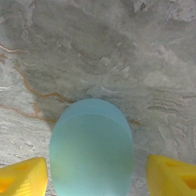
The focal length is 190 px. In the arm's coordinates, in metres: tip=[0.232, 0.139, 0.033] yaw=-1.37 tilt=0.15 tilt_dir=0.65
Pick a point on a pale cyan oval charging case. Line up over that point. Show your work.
Pale cyan oval charging case: pixel (91, 154)
Spot straight below the gripper: (96, 165)
Gap right in the image ≈ -0.001 m
Gap up in the image ≈ 0.014 m
Image right, in the arm's axes = (cos(yaw), sin(yaw)) = (cos(-1.37), sin(-1.37)) = (0.199, -0.980)
Image up, in the arm's axes = (-sin(yaw), cos(yaw)) = (0.980, 0.199)
Move = gap right · image right + gap up · image up = -0.001 · (0.199, -0.980) + 0.014 · (0.980, 0.199) = (0.014, 0.004) m
Target = tip + move = (0.232, 0.139) + (0.014, 0.004) = (0.246, 0.143) m
Length of the move = √(0.014² + 0.004²) = 0.015 m
Lined up before moving (within 0.02 m)? 0.015 < 0.02, so yes
